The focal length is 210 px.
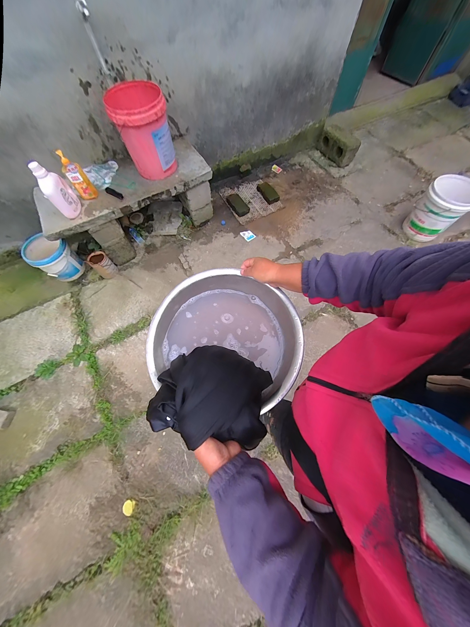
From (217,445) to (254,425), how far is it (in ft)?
0.248

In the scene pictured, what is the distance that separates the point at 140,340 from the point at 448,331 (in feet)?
4.998

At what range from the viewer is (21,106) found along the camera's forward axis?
1.137 m

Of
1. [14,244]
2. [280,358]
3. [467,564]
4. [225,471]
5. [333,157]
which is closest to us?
[467,564]

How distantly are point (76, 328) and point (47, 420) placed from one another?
57.2 cm

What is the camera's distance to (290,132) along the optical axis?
193.7 cm

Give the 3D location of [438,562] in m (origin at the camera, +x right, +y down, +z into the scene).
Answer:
(0.102, 0.125, 0.106)

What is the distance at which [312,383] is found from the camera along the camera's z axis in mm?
337

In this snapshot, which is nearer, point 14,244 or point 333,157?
point 14,244

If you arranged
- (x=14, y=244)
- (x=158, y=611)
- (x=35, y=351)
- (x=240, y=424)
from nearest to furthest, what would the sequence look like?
(x=240, y=424) < (x=158, y=611) < (x=35, y=351) < (x=14, y=244)

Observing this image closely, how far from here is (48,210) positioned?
51.00 inches

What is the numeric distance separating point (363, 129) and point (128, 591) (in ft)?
11.939

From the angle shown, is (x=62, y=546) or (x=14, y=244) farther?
(x=14, y=244)

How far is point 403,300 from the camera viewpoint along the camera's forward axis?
28.8 centimetres

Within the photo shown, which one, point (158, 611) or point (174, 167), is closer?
point (158, 611)

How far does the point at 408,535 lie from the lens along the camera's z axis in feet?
0.392

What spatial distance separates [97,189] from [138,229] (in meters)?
0.469

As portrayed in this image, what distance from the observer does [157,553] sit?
1.025m

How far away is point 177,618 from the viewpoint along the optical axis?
941mm

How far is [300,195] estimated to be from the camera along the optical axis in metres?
1.931

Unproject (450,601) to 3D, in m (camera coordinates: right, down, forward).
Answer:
(0.100, 0.133, 0.098)

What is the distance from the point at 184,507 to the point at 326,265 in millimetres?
1360

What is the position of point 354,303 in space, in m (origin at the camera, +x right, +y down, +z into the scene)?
(0.244, -0.021, 0.432)
